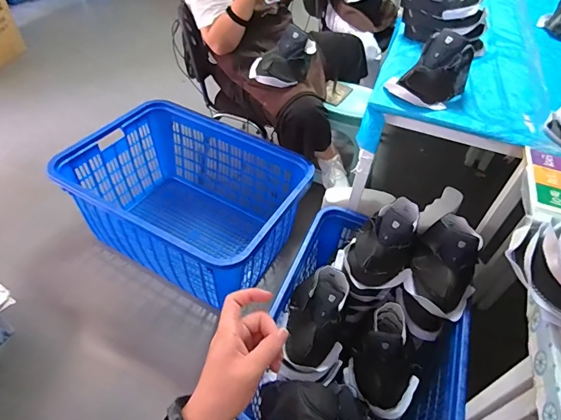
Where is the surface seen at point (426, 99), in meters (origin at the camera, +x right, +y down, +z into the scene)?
(0.412, -0.313, 1.063)

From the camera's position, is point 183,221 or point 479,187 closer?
point 183,221

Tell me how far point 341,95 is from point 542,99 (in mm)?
761

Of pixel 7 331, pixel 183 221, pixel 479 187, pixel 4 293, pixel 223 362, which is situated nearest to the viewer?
pixel 223 362

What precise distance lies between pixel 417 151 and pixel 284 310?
58.08 inches

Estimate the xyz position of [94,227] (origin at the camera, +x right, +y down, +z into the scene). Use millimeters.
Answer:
(-726, 67, 1473)

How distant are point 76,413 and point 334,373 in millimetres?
878

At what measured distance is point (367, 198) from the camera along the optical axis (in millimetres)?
1456

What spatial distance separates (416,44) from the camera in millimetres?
1352

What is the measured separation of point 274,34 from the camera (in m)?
1.518

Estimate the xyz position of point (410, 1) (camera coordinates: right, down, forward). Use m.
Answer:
(0.454, -0.729, 1.317)

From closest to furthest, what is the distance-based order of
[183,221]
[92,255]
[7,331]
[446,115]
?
[446,115], [7,331], [92,255], [183,221]

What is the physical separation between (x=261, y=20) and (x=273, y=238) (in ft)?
2.745

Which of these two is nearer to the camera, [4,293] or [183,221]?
[4,293]

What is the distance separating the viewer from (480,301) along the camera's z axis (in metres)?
1.451

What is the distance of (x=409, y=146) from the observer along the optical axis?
2182 mm

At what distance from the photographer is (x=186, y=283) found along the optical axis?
1.377 m

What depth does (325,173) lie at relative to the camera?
1.708m

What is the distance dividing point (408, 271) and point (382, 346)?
0.247 metres

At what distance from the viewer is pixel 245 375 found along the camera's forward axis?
37.5cm

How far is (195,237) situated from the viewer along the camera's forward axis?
5.380ft

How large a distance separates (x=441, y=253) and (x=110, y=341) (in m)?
1.163

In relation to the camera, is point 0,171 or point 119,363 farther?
point 0,171
